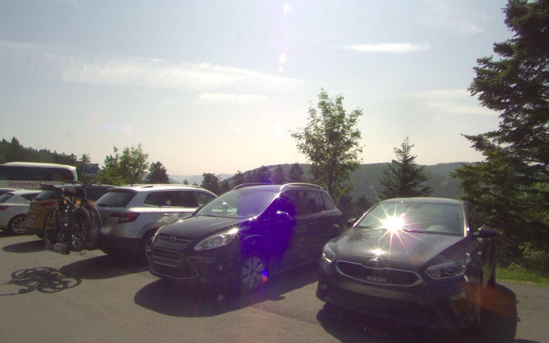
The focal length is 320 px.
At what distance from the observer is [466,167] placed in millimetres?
8992

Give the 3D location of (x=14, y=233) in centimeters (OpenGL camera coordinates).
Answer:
(-866, -199, -1054)

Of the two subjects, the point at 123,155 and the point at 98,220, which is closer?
the point at 98,220

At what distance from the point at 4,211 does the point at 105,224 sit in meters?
6.90

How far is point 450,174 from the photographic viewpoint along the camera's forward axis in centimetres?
981

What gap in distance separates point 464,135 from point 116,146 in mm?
19692

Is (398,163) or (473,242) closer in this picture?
(473,242)

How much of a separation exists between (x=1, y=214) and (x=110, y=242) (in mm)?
7123

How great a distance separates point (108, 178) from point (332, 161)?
110 feet

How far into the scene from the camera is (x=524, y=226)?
9524mm

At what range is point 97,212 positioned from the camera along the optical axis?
5.56 metres

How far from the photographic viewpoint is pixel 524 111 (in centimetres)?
1050

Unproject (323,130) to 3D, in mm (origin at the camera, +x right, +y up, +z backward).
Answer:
(1513, 1207, -9993)

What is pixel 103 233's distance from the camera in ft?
19.4

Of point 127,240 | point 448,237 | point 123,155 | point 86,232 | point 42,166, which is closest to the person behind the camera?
point 448,237

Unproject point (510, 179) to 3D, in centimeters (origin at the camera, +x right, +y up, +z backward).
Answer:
(635, -20, -882)

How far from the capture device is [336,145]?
9838 mm

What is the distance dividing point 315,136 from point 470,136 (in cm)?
491

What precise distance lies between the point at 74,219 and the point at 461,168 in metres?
10.8

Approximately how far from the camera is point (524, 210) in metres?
9.77

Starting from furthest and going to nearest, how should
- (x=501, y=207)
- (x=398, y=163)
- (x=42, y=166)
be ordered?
1. (x=42, y=166)
2. (x=398, y=163)
3. (x=501, y=207)

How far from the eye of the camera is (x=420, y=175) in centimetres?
2021
